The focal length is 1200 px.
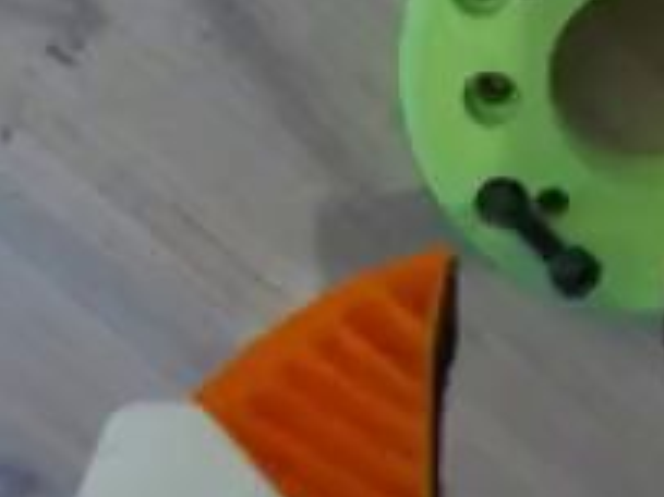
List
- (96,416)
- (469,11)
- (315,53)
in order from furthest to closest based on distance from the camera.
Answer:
(96,416) → (315,53) → (469,11)

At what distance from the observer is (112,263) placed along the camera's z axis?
24.9cm

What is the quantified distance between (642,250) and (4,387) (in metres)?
0.14

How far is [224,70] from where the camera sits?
0.754 feet

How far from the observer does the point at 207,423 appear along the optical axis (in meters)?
0.16

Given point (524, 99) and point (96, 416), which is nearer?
point (524, 99)

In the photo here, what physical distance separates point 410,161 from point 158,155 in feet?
0.16

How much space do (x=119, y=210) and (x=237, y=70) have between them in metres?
0.04

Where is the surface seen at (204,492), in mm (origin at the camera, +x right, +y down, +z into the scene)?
(-15, 30, 153)

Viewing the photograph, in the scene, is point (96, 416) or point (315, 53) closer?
point (315, 53)

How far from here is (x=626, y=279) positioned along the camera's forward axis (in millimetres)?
212

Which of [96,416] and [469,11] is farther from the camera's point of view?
[96,416]

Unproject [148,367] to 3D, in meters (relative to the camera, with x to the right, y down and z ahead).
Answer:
(-0.037, 0.025, 0.256)

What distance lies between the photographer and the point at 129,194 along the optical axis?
0.24 m

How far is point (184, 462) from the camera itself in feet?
0.51

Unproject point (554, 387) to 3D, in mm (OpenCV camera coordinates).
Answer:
(45, 28, 240)

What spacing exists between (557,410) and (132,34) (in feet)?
0.36

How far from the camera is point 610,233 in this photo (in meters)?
0.21

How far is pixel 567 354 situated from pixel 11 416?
4.65 inches

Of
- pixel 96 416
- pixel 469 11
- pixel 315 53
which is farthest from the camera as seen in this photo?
pixel 96 416

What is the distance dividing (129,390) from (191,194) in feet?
0.15

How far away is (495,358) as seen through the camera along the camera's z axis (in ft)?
0.79

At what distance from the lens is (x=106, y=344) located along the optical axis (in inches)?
10.08
